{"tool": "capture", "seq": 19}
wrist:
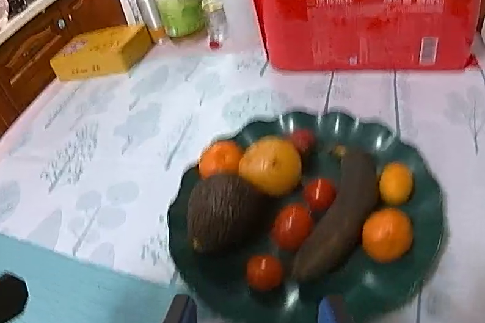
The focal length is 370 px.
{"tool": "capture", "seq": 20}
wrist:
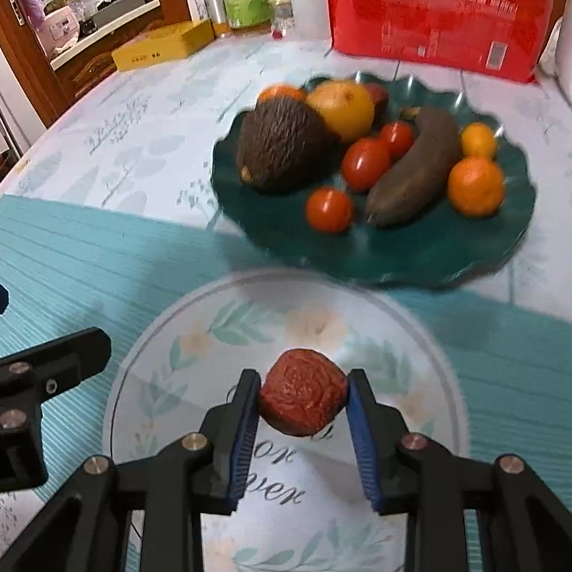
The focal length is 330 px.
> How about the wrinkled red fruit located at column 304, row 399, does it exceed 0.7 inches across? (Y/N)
Y
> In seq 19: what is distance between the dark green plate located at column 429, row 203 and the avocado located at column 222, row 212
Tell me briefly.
Around 7 inches.
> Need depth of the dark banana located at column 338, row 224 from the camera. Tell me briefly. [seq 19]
Close to 11 inches.
